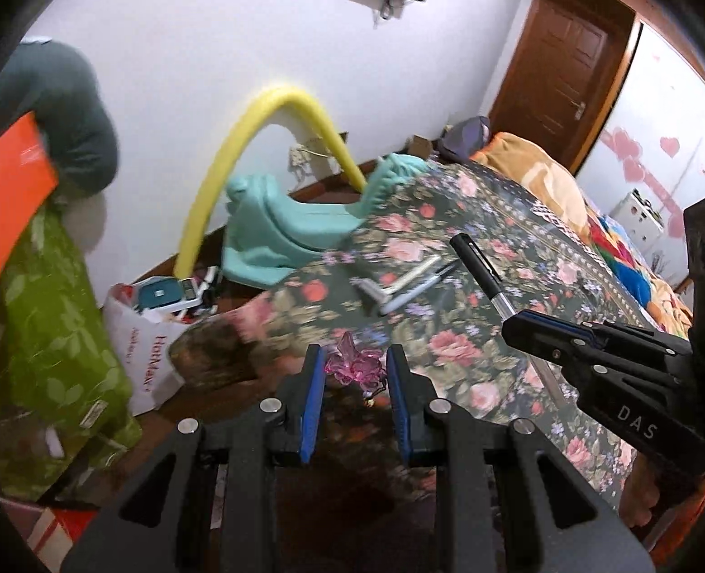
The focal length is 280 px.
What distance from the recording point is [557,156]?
1892 mm

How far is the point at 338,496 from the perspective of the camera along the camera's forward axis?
51.6 centimetres

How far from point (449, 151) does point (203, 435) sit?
6.612 ft

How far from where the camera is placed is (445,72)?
126.0 centimetres

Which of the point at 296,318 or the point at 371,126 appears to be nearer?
the point at 296,318

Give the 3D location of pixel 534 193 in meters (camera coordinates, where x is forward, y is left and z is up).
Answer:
(0.511, -0.417, 0.214)

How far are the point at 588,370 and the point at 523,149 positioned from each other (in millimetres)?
738

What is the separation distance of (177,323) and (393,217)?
1.721 ft

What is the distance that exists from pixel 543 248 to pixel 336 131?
0.903 m

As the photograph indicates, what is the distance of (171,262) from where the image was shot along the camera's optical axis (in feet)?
2.506

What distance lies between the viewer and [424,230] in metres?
0.403

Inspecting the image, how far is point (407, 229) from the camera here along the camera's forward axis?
0.394 meters

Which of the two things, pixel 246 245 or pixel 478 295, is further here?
pixel 246 245

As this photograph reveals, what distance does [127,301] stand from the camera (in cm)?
50.6

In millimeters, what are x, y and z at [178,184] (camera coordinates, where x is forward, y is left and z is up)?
(627, 486, 281)

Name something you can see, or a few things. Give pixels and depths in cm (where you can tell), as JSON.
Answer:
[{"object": "yellow foam tube", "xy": [237, 137], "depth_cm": 64.8}, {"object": "crumpled pink transparent wrapper", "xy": [356, 368]}, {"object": "white plastic bag", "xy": [148, 350], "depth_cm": 49.1}, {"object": "teal plastic seat", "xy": [284, 227], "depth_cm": 71.6}, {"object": "orange board", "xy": [17, 182]}, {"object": "floral bedspread", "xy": [469, 273]}]

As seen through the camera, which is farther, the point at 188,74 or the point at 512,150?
the point at 512,150

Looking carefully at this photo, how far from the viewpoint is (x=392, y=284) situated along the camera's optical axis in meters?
0.312
